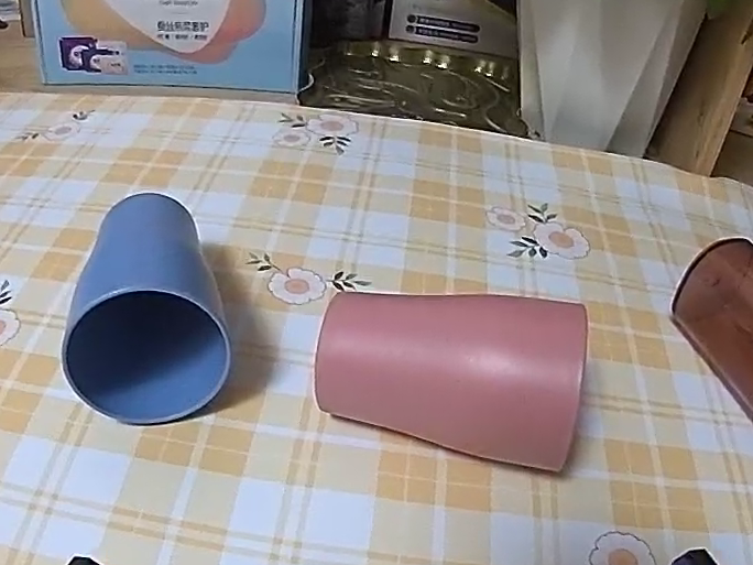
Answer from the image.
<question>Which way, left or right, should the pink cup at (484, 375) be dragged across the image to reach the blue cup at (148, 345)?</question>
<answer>left</answer>
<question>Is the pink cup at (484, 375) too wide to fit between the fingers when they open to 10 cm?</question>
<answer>no</answer>
